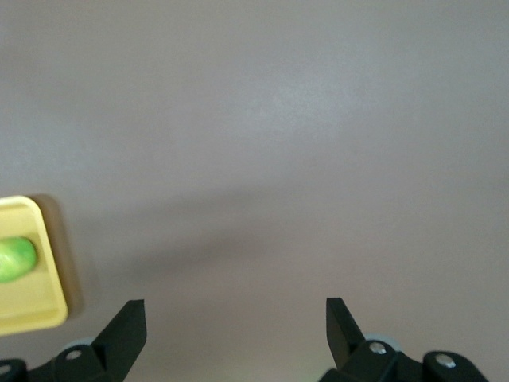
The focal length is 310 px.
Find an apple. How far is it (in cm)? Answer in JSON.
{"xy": [15, 259], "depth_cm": 54.3}
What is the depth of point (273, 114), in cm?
56.8
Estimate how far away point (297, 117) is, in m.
0.57
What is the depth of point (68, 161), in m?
0.58
